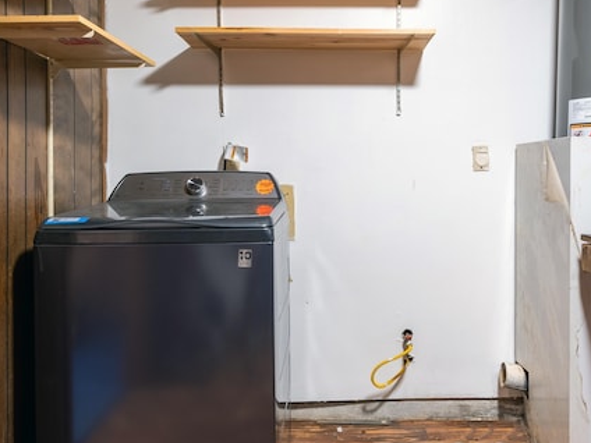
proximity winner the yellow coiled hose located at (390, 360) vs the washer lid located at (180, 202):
the washer lid
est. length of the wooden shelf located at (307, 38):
3.1 feet
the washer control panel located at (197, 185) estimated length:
2.0 feet
